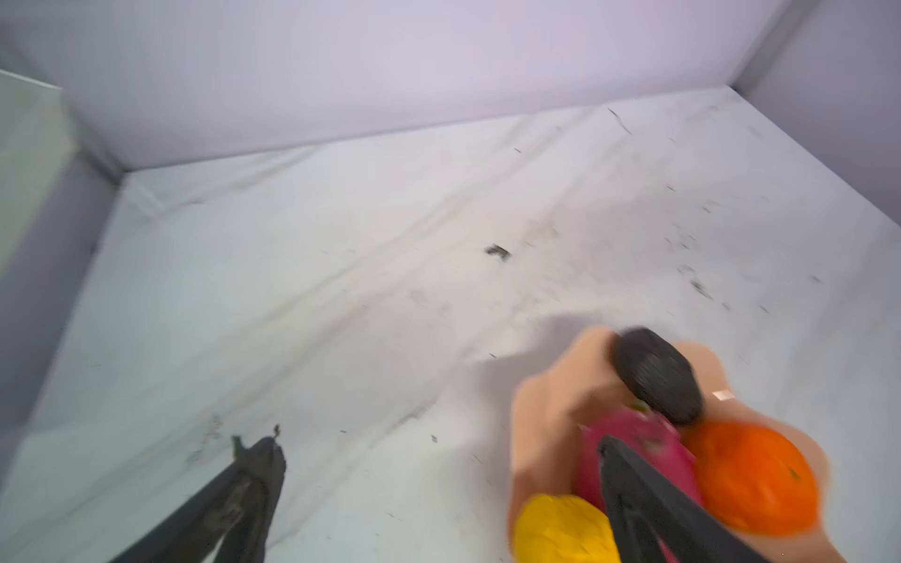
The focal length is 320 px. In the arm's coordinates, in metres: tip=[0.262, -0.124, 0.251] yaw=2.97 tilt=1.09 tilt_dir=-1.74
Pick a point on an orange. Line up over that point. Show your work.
Orange: at (752, 472)
Spot straight below the gripper: (441, 501)
Gap right in the picture ≈ 0.214 m
Gap up in the picture ≈ 0.009 m
Picture right, in the arm's axes = (cos(yaw), sin(yaw)) = (cos(2.97), sin(2.97)) = (-0.985, 0.171)
Picture up, in the arm's axes = (-sin(yaw), cos(yaw)) = (-0.171, -0.985)
Move = gap right × picture right + gap up × picture up = 0.214 × (-0.985, 0.171) + 0.009 × (-0.171, -0.985) = (-0.212, 0.028) m
New position = tip + move = (0.262, -0.124) + (-0.212, 0.028) = (0.050, -0.096) m
Length of the move = √((-0.212)² + 0.028²) = 0.214 m
Lined up to begin with (within 0.02 m)? 0.214 ≥ 0.02, so no
